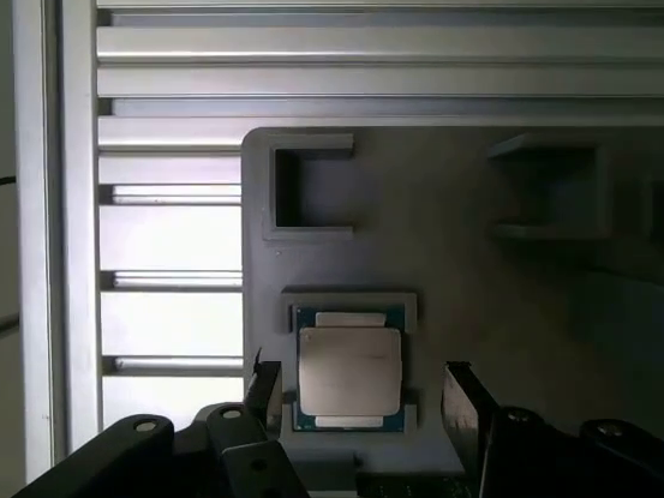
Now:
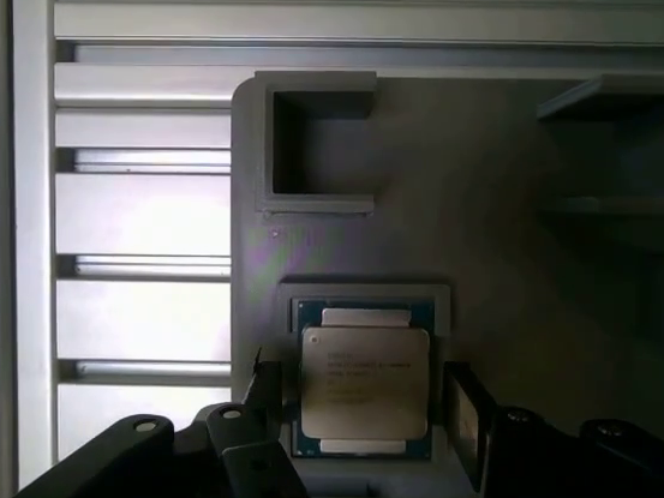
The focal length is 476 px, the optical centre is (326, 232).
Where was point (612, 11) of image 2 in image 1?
[547, 69]
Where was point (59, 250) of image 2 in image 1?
[102, 267]
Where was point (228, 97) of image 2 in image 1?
[239, 142]
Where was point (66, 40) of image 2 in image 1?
[107, 97]
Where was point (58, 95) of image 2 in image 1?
[100, 142]
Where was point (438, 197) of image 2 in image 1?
[408, 222]
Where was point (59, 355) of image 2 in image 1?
[103, 353]
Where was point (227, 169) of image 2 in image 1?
[238, 200]
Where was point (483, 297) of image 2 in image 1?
[445, 301]
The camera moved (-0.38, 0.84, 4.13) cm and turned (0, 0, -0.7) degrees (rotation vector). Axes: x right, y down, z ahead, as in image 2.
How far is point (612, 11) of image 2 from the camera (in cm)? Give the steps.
Match in image 1: (547, 69)
Lens distortion: small
Corrected for the turn = (547, 69) rotated by (0, 0, 0.7) degrees = (549, 72)
Disparity in x = 549 − 612 = -63 px
Pixels from centre = 549 − 326 = 223 px
Depth = (focal length × move right − pixels from centre × move ahead) ÷ disparity = (476 × (-0.38) − 223 × 4.13) ÷ (-63) = (-180.88 − 920.99) ÷ (-63) = -1101.87 ÷ (-63) = 17.5 cm
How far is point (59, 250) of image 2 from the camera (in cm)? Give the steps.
Match in image 1: (102, 267)
Lens distortion: small
Corrected for the turn = (102, 267) rotated by (0, 0, 0.7) degrees = (102, 264)
Disparity in x = 102 − 59 = 43 px
Pixels from centre = 102 − 326 = -224 px
Depth = (focal length × move right − pixels from centre × move ahead) ÷ disparity = (476 × (-0.38) − (-224) × 4.13) ÷ 43 = (-180.88 − (-925.12)) ÷ 43 = 744.24 ÷ 43 = 17.3 cm
